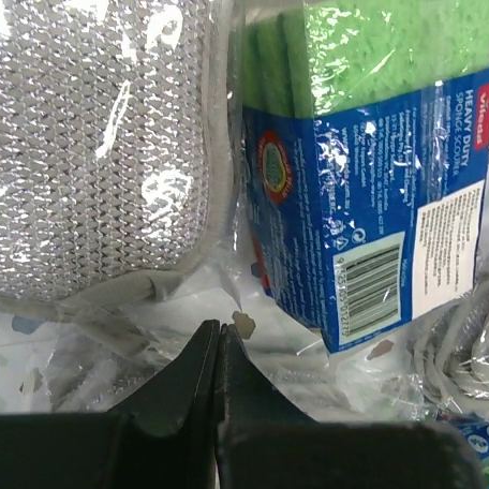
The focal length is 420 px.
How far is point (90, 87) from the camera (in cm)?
9.5
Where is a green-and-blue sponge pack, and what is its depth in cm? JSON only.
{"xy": [368, 93], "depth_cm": 11.8}
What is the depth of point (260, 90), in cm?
13.3
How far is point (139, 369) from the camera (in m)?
0.155
